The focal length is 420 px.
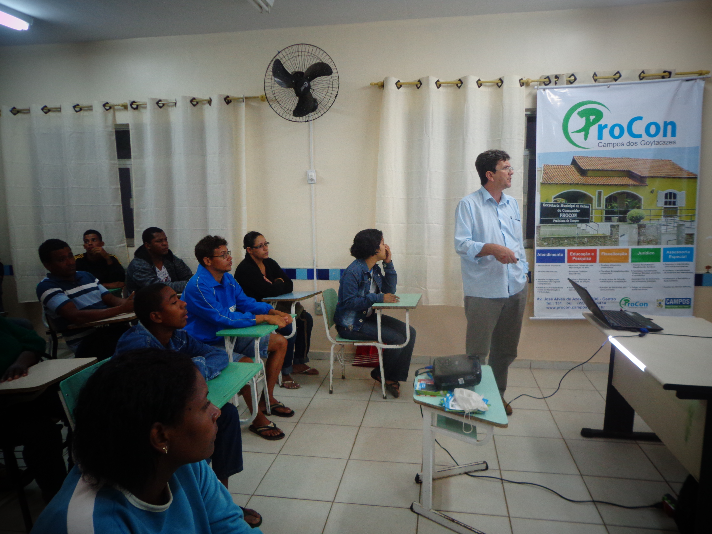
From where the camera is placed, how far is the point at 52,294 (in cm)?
250

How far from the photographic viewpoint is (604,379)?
10.7 feet

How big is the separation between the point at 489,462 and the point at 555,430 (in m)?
0.60

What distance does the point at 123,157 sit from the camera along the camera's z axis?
4.05 m

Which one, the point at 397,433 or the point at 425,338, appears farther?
the point at 425,338

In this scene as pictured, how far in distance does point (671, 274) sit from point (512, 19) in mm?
2324

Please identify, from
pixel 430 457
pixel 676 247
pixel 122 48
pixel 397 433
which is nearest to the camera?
pixel 430 457

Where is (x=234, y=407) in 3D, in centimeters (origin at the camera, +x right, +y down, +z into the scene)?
(-52, 60, 179)

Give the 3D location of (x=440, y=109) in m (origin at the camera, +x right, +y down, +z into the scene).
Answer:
(0.68, -1.26, 3.35)

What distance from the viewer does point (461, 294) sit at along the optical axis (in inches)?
134

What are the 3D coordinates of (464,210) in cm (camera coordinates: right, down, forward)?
(66, -35, 257)

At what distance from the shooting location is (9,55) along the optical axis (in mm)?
3932

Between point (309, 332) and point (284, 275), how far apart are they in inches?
22.1

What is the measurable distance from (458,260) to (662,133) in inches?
68.9

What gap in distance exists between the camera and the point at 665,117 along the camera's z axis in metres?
3.12

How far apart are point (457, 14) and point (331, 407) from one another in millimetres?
3137

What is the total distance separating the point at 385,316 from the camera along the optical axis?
10.7 ft

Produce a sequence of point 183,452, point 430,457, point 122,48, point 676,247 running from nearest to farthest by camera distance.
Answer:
point 183,452
point 430,457
point 676,247
point 122,48

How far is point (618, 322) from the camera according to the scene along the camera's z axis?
6.76 ft

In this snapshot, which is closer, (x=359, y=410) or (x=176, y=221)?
(x=359, y=410)

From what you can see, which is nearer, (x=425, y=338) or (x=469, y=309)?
(x=469, y=309)

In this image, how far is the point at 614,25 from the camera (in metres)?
3.19

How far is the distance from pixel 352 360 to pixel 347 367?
17 centimetres
